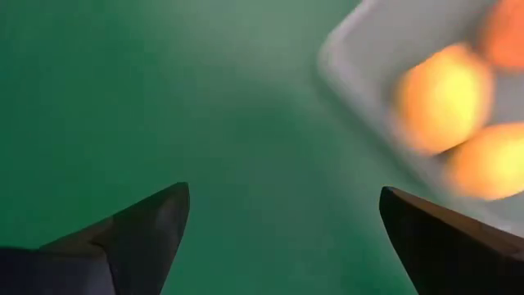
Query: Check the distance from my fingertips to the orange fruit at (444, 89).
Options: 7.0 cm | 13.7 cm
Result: 13.7 cm
